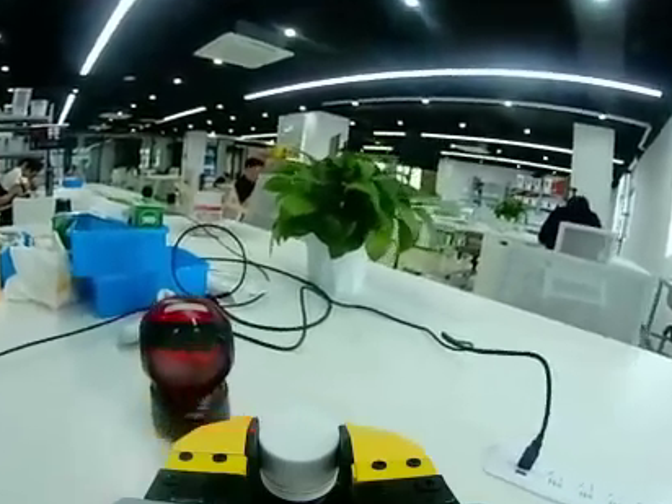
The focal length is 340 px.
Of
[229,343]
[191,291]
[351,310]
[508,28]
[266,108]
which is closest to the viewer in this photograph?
[229,343]

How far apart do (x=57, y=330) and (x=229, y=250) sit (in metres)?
0.656

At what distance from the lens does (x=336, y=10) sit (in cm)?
285.0

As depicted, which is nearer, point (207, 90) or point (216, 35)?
point (216, 35)

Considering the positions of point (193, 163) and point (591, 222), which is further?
point (193, 163)

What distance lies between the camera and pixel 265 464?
86mm

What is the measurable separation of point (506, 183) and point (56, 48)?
700.7 cm

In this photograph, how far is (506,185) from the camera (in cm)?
477.7

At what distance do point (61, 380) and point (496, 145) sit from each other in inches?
223.80

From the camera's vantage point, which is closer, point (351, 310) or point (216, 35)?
point (351, 310)

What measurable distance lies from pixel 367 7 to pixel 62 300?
3419 millimetres

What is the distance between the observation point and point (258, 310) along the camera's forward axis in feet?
2.034

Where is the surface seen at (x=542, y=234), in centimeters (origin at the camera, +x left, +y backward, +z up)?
(-162.3, -236.4, 14.4)

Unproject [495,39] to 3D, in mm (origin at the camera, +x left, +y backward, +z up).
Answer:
(-1661, -2766, 2152)

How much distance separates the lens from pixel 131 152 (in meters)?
5.158

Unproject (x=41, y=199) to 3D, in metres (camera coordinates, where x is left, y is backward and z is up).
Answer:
(2.209, -1.882, 0.411)

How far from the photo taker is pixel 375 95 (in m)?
4.947

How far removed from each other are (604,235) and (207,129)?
5.523 m

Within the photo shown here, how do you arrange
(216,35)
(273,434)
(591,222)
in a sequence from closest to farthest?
(273,434) < (591,222) < (216,35)

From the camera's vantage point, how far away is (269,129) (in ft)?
17.591

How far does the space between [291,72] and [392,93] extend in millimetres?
1549

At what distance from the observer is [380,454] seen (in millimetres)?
78

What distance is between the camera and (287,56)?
3693 millimetres
